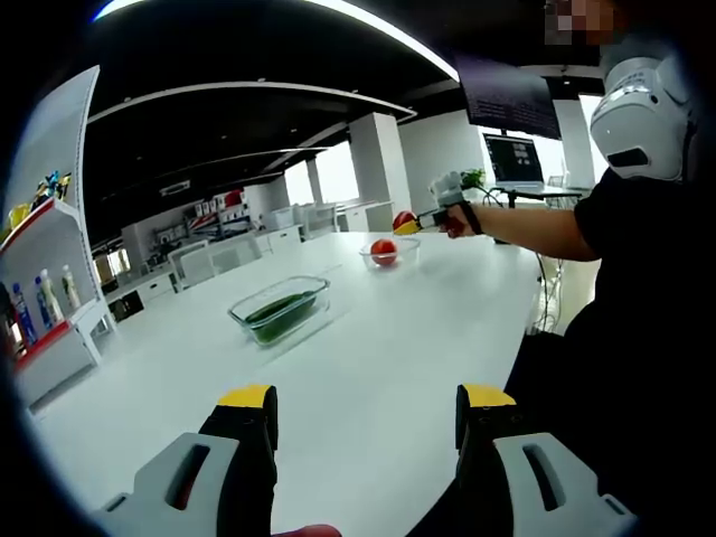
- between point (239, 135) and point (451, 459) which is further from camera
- point (239, 135)
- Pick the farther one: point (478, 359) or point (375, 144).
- point (375, 144)
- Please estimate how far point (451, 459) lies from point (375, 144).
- ~465 centimetres
